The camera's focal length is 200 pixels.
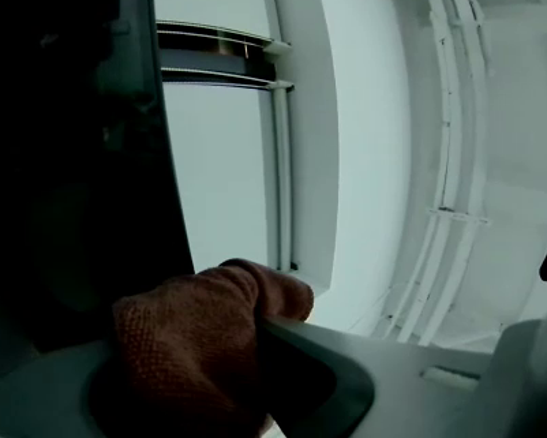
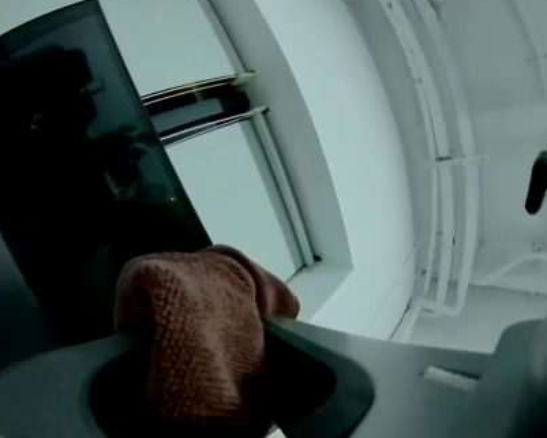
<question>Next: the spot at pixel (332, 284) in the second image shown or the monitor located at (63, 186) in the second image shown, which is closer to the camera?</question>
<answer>The closer one is the monitor located at (63, 186) in the second image shown.</answer>
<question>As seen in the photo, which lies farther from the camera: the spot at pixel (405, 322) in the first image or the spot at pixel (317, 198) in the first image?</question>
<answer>The spot at pixel (405, 322) in the first image is further.</answer>
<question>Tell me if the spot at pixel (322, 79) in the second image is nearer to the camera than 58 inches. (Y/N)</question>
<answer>Y.</answer>
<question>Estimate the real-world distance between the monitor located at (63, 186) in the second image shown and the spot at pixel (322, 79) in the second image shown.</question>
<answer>approx 32.9 inches</answer>
